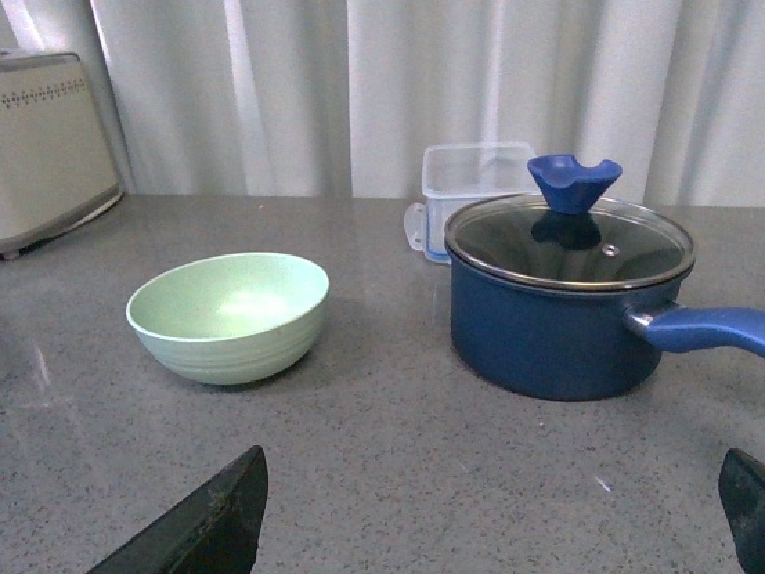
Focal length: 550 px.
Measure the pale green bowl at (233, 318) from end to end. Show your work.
Actual size ≈ 12.3 cm
Edges: (127, 318), (324, 318)
Apparent size = 324 − 127 = 197 px
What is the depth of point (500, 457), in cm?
31.9
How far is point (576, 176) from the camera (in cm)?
35.6
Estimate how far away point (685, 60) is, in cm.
65.9
